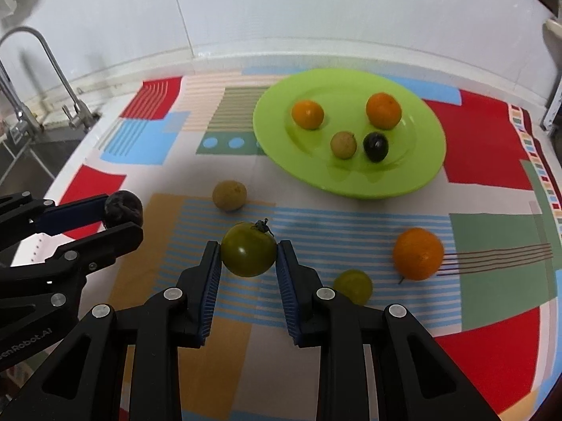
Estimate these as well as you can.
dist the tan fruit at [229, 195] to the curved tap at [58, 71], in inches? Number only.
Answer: 15.3
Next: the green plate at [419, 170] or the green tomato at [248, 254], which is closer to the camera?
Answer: green tomato
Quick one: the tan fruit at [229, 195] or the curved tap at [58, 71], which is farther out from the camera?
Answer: curved tap
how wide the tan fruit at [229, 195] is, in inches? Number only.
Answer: 1.2
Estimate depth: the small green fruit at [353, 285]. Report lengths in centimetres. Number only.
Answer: 13.6
